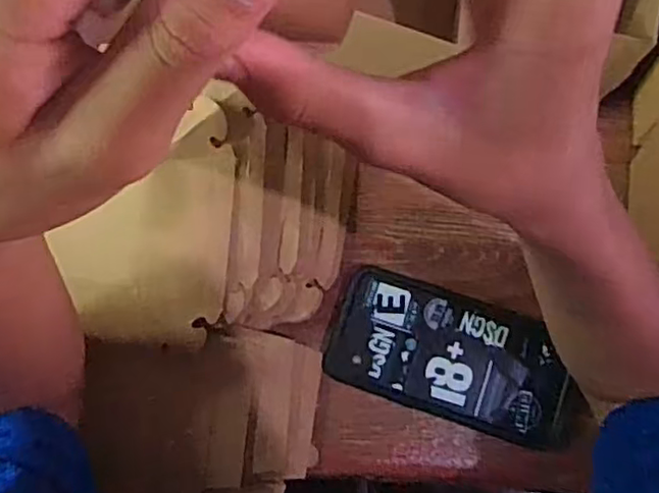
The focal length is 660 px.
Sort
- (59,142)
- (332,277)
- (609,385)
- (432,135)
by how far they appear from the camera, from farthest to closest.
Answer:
(332,277) > (609,385) > (432,135) > (59,142)

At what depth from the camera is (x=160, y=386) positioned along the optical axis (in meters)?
0.385

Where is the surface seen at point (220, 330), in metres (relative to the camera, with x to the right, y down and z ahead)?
(-0.063, 0.049, 0.384)

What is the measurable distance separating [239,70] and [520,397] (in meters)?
0.317

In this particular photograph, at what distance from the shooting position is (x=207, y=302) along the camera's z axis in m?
0.382

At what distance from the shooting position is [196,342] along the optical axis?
15.17 inches

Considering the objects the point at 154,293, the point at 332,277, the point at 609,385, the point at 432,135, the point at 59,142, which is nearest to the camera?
the point at 59,142

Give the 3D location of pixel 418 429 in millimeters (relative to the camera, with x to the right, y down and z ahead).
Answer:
(55, 113, 407)

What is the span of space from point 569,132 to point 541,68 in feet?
0.100

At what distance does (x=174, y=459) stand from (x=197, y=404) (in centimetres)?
3.3

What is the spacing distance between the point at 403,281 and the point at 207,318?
0.408ft

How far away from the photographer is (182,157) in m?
0.370

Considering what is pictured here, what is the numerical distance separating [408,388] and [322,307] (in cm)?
7.3

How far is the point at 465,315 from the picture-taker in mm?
408

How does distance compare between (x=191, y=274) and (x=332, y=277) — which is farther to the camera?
(x=332, y=277)

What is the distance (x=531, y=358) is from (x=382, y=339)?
0.301 ft

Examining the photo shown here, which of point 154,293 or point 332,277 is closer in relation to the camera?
point 154,293

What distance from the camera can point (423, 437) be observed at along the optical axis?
406 mm

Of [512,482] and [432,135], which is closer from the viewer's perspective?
[432,135]

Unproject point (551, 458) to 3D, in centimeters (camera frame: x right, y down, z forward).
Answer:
(13.1, 12.6, 38.9)

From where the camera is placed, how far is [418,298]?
1.349ft

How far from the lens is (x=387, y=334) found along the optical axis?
407 millimetres

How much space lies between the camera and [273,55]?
14.2 cm
